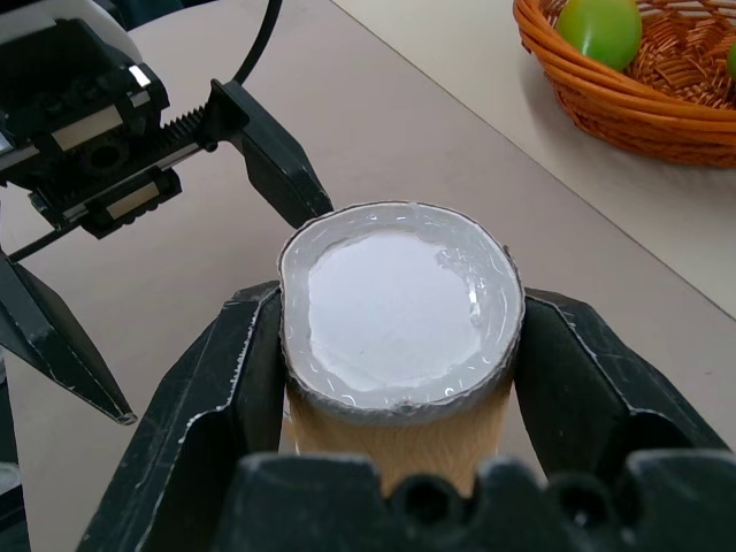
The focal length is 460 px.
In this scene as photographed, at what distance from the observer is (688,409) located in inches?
2.41

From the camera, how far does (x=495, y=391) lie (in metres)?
0.084

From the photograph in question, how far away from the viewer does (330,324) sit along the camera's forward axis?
0.304 ft

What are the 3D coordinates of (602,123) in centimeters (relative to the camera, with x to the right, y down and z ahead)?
(16.6, -10.5, 32.2)

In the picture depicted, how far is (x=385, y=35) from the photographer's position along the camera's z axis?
0.464m

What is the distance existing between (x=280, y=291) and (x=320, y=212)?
5.5 cm

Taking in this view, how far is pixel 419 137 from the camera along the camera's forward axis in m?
0.367

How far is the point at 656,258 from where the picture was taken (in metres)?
0.287

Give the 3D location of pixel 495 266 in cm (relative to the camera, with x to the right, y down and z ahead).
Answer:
(2.7, -0.1, 9.8)

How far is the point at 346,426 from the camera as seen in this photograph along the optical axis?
8.2 centimetres

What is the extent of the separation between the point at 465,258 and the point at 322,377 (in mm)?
42

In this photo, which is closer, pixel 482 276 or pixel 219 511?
pixel 219 511

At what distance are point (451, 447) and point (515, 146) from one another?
31.3 centimetres

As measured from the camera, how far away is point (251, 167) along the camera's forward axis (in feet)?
0.553

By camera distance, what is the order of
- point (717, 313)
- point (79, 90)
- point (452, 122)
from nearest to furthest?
point (79, 90)
point (717, 313)
point (452, 122)

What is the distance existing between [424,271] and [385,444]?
0.124 feet

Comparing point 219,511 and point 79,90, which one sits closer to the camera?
point 219,511

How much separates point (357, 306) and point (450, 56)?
0.405 m

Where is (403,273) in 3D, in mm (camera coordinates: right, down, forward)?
(8, 0, 102)

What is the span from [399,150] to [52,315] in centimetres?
29.1

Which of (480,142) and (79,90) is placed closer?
(79,90)

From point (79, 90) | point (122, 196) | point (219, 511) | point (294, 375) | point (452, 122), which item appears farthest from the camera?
point (452, 122)

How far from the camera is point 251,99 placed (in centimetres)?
16.6
